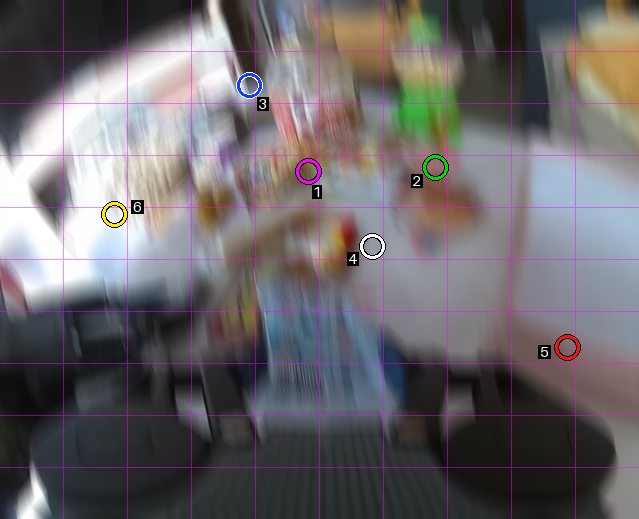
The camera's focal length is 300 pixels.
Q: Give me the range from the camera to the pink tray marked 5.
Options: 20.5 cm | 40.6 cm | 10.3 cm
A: 10.3 cm
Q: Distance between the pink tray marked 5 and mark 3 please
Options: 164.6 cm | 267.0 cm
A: 267.0 cm
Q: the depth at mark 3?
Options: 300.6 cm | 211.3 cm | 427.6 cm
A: 211.3 cm
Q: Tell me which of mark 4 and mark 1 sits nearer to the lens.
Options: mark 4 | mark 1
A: mark 4
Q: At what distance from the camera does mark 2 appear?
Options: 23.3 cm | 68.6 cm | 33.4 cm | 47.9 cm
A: 23.3 cm
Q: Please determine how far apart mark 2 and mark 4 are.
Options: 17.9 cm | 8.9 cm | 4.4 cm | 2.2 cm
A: 8.9 cm
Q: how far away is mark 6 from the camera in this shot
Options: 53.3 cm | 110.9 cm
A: 53.3 cm
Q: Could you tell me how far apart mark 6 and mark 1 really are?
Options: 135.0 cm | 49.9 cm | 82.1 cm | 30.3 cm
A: 49.9 cm
